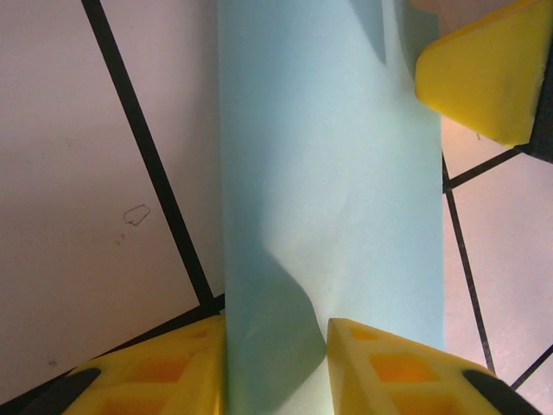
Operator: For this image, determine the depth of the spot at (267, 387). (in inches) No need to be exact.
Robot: Approximately 4 inches
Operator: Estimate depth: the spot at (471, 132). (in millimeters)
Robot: Approximately 138 millimeters
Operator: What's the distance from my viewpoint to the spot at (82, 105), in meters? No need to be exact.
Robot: Approximately 0.08 meters
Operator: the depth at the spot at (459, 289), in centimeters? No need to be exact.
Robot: Approximately 14 centimeters
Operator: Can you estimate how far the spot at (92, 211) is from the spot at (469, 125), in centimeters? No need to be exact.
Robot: Approximately 10 centimeters
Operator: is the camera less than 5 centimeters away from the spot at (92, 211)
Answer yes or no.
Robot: No
